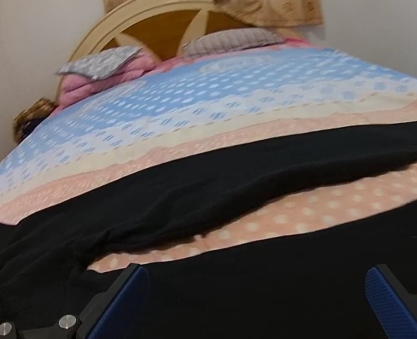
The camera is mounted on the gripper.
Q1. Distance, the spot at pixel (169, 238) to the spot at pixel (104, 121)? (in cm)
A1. 59.9 cm

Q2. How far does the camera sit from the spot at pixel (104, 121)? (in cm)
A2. 71.7 cm

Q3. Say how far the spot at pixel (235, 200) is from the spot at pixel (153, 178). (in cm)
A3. 14.4 cm

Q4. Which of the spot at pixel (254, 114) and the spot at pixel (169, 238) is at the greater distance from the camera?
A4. the spot at pixel (254, 114)

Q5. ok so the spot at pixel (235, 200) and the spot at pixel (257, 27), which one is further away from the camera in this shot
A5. the spot at pixel (257, 27)

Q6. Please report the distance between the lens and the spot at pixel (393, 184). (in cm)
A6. 20.3 cm

